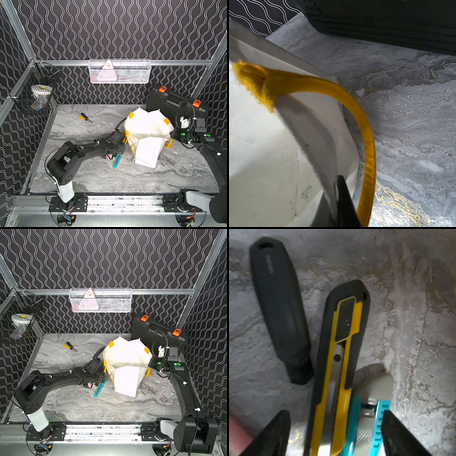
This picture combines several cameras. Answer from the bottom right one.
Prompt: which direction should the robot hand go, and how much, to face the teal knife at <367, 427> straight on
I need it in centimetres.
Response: 2 cm to the right; 2 cm down.

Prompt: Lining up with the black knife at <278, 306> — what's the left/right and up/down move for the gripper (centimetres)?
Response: 4 cm to the left; 6 cm up.

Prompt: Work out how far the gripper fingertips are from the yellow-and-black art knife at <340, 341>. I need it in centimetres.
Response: ~5 cm.

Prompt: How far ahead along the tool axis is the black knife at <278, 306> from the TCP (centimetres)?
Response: ~4 cm.

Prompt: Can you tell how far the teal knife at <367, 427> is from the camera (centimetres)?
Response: ~11 cm.

